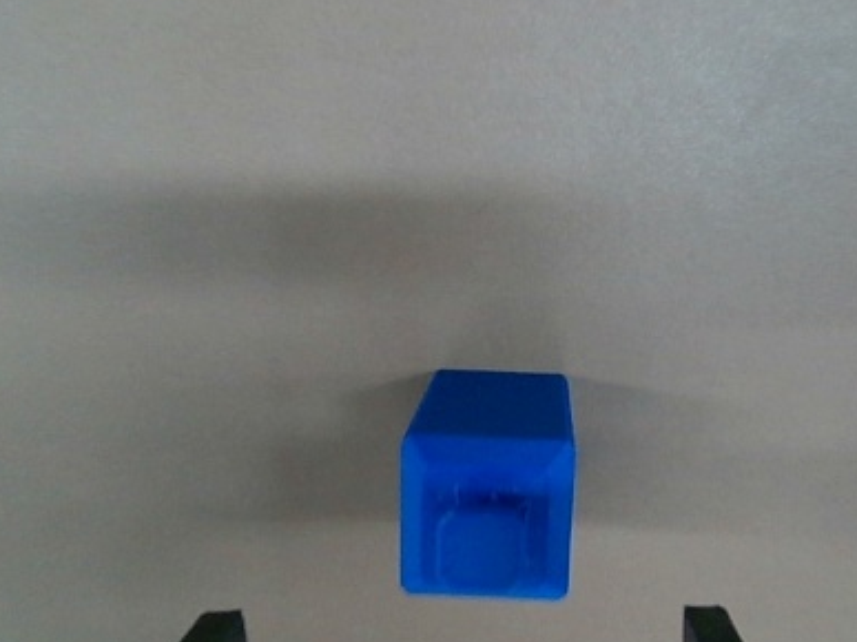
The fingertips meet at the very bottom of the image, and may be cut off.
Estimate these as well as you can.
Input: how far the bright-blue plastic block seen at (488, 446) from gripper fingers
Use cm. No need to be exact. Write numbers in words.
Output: eight centimetres
